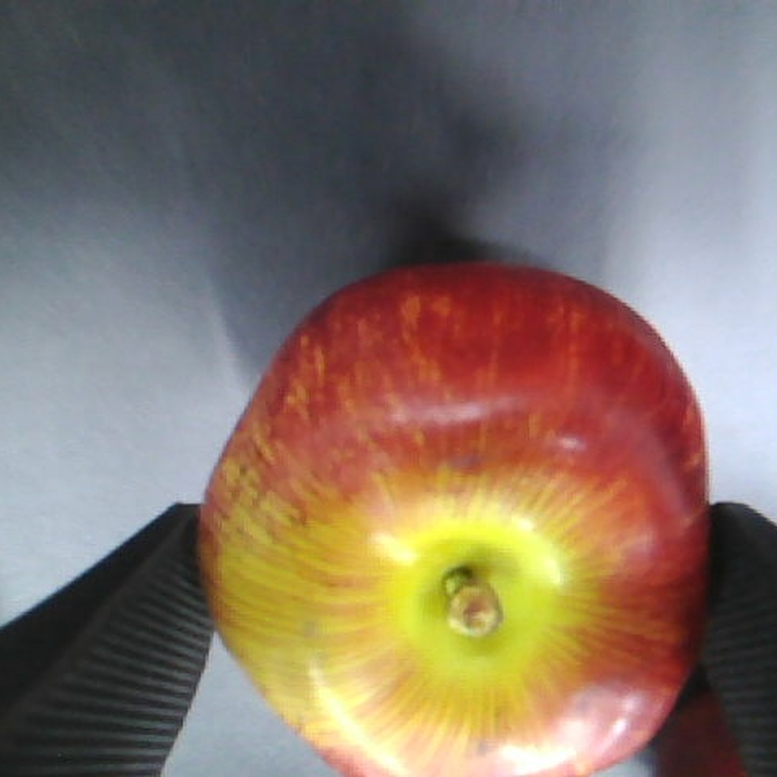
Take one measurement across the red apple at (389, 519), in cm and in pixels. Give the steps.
Actual size ≈ 6.7 cm
Opposite edges: (201, 519), (704, 519)
Apparent size = 704 − 201 = 503 px
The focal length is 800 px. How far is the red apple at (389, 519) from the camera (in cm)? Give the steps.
Distance from the camera = focal length × actual size / apparent size = 800 × 6.7 / 503 = 10.7 cm
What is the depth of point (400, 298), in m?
0.11
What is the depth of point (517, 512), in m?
0.10
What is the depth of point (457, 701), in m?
0.10
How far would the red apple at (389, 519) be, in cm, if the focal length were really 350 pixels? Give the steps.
Distance from the camera = focal length × actual size / apparent size = 350 × 6.7 / 503 = 4.7 cm
